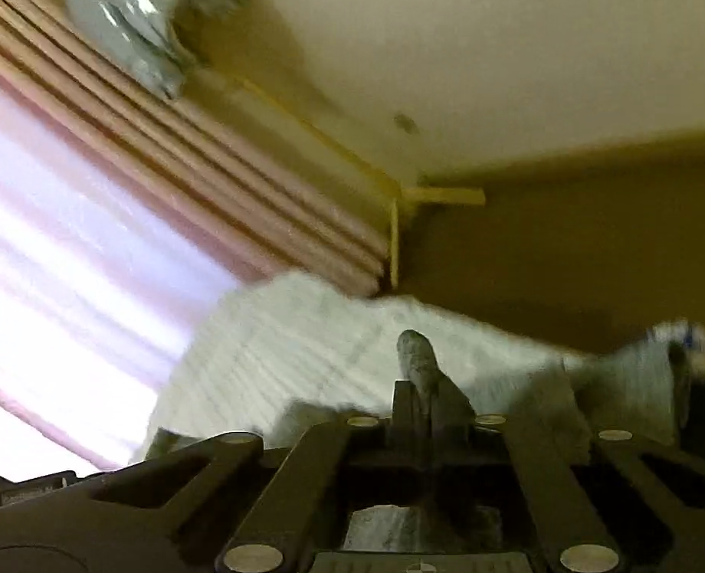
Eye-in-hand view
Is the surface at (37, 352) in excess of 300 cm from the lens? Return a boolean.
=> false
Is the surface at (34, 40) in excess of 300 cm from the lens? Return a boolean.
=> false
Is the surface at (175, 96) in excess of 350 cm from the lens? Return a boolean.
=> false
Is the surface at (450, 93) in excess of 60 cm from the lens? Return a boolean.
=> true
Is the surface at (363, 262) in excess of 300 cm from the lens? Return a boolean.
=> false
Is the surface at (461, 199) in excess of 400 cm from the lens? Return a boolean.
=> false
